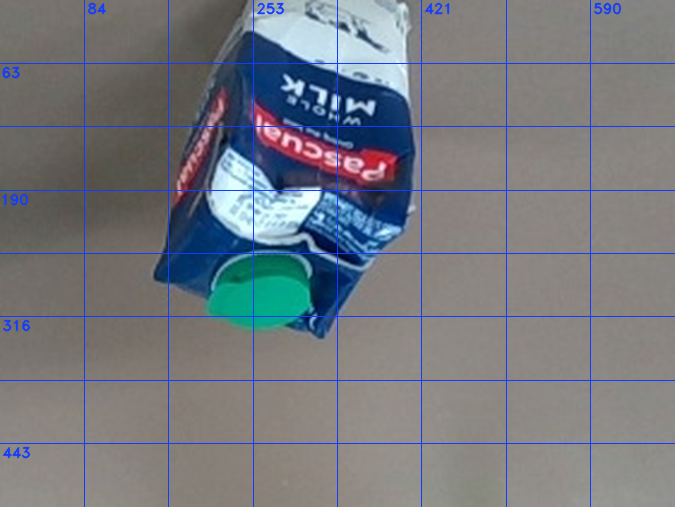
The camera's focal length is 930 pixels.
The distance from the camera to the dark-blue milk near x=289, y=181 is 29.8 centimeters.
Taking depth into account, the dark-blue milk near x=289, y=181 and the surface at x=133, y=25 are 20.5 centimeters apart.
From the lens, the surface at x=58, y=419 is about 57.8 centimeters away.
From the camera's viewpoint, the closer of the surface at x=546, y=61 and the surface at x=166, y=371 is the surface at x=546, y=61.
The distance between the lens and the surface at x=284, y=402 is 58.0 centimeters.
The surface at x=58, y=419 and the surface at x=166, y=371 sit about 8.0 centimeters from each other.
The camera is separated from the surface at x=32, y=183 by 50.0 centimeters.
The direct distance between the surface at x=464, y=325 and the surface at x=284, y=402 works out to 12.2 centimeters.
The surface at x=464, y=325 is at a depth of 55.7 centimeters.
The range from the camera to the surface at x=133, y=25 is 46.2 centimeters.
